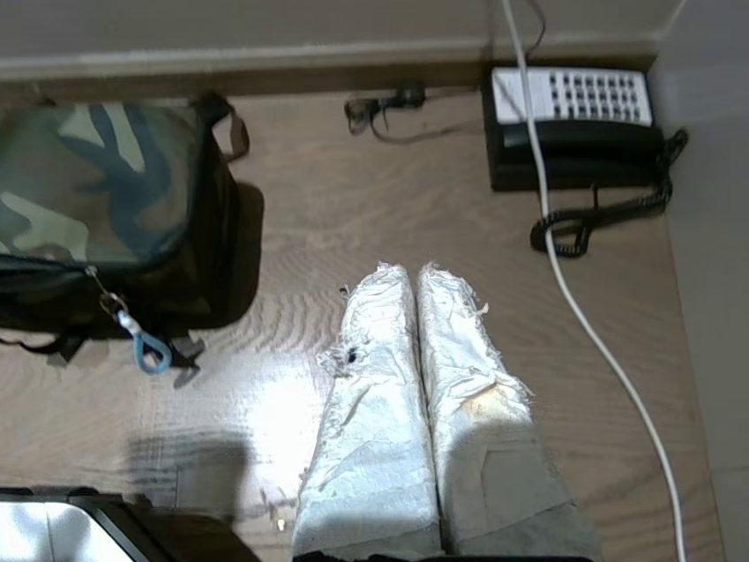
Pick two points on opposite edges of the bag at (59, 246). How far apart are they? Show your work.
Physical size ≈ 29.7 cm
Endpoints: (57, 106), (61, 359)
Size in the image = √((61 - 57)² + (359 - 106)²) = 253 px
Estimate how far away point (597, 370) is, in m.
0.668
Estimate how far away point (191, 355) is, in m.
0.695
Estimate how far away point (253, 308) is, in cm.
70.9
